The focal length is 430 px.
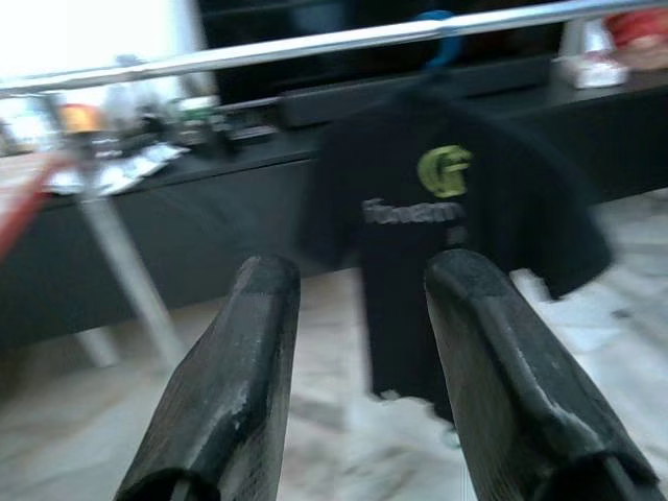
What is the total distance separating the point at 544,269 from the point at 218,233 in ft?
2.145

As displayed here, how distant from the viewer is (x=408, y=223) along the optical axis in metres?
0.612

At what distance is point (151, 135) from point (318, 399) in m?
0.742

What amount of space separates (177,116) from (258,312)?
112.4 cm

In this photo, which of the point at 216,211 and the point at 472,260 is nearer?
the point at 472,260

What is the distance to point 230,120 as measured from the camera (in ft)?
3.446

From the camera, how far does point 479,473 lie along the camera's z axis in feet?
0.238

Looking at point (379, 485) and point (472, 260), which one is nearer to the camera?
point (472, 260)

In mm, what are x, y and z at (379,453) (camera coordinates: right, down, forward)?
(90, 433, 897)

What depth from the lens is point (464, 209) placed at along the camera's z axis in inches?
21.81

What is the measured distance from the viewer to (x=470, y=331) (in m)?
0.074

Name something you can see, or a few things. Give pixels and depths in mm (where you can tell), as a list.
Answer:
- silver rail (314, 44)
- black t-shirt (449, 231): 581 mm

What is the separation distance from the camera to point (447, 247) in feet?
1.956

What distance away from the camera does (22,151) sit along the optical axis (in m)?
1.015

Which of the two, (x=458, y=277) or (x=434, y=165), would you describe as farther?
(x=434, y=165)

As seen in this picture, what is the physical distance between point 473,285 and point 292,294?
0.035 metres

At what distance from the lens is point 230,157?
91.1 cm

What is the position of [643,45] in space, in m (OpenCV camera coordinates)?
(0.861, -0.579, 1.178)
